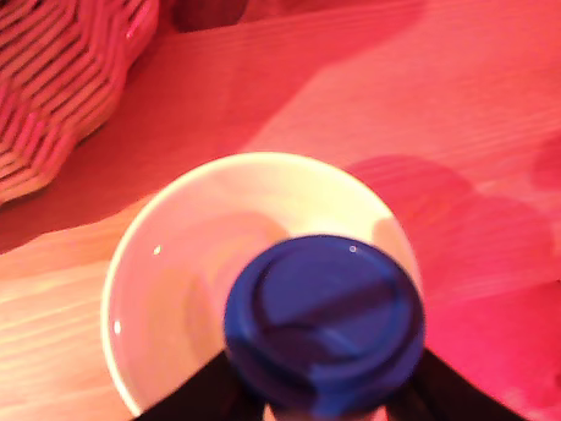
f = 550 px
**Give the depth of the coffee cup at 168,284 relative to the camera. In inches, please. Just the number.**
6.5

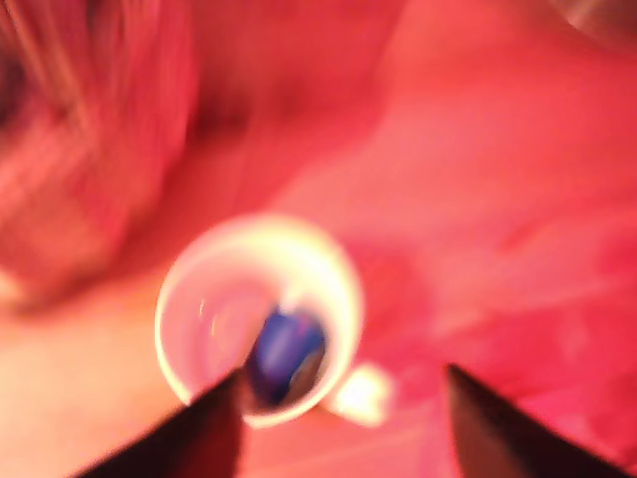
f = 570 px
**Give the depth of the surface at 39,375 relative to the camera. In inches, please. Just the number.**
11.2

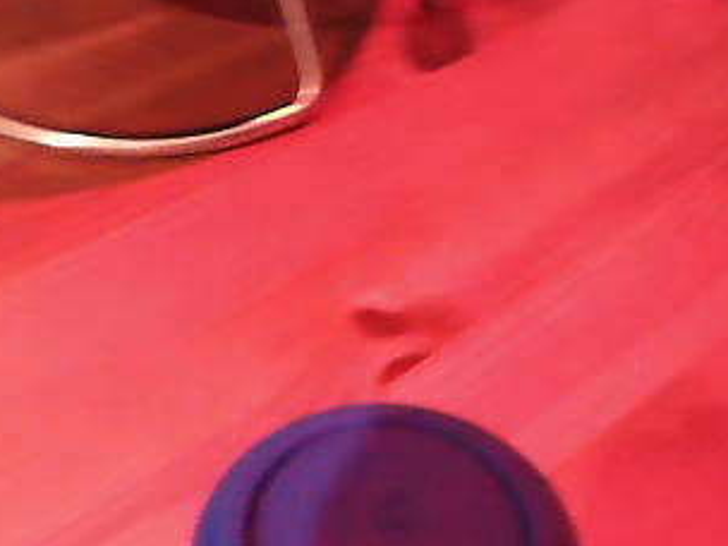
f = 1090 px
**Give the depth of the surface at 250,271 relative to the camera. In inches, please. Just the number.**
12.1

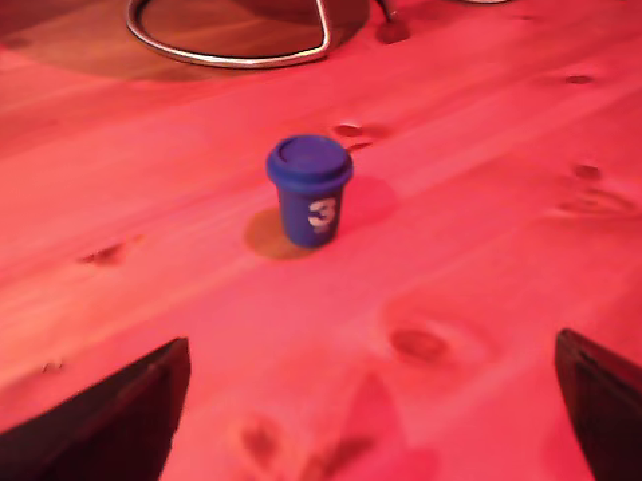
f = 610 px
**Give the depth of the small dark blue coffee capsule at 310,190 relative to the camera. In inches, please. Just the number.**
9.3

